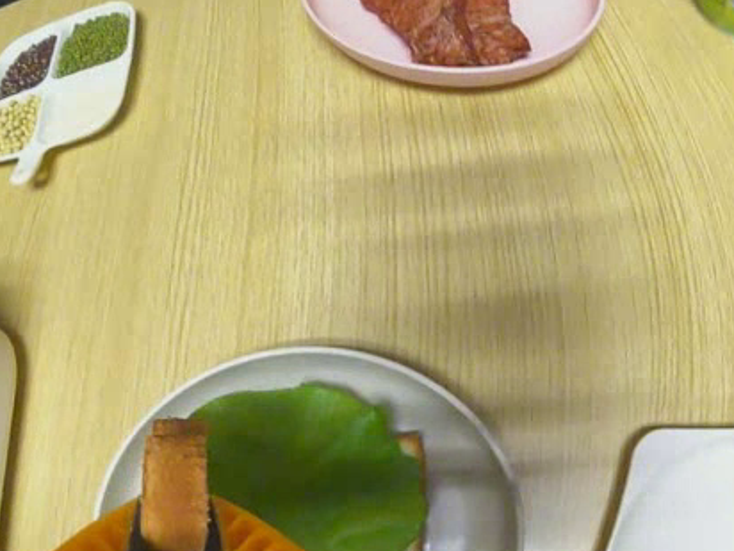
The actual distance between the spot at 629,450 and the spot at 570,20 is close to 0.288 m.
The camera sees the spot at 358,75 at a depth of 0.359 m.
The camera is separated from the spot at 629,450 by 0.246 m.
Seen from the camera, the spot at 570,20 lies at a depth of 0.336 m.
